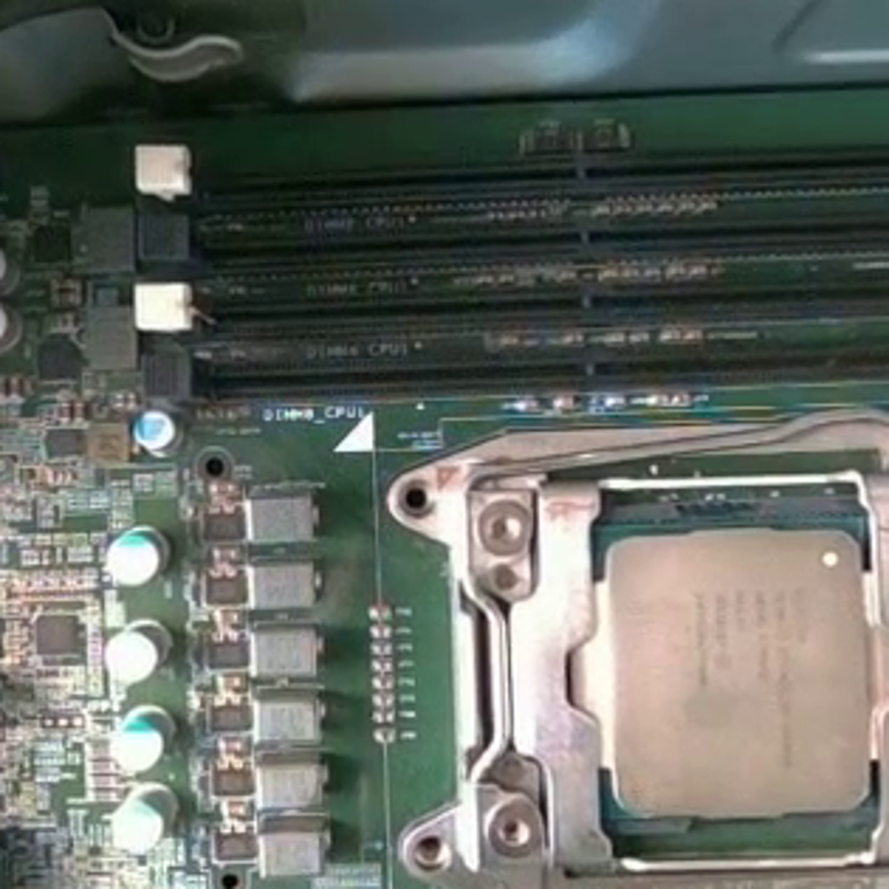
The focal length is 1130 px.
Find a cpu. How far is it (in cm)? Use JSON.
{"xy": [740, 673], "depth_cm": 16.8}
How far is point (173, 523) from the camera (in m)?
0.179
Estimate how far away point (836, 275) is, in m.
0.175
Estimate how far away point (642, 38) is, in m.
0.162
